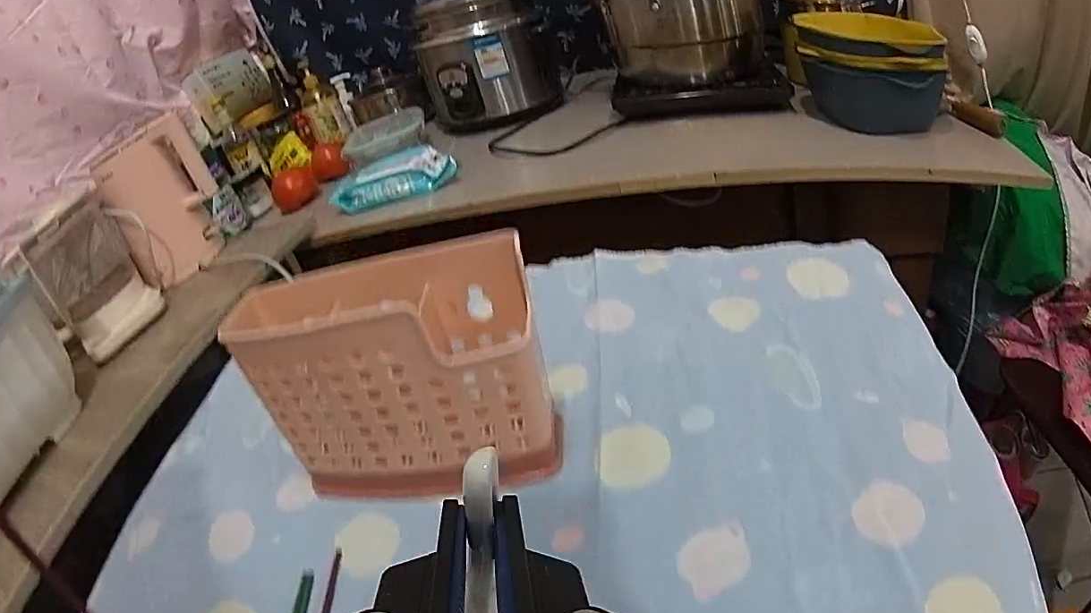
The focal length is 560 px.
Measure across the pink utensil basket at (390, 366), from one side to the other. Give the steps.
Physical span ≈ 15.9 cm
Opposite edges: (362, 262), (416, 496)
Span in the image = √((416 - 362)² + (496 - 262)²) = 240 px
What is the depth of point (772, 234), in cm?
70.8
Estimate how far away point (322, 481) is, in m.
0.391
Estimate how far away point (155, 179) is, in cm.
68.9
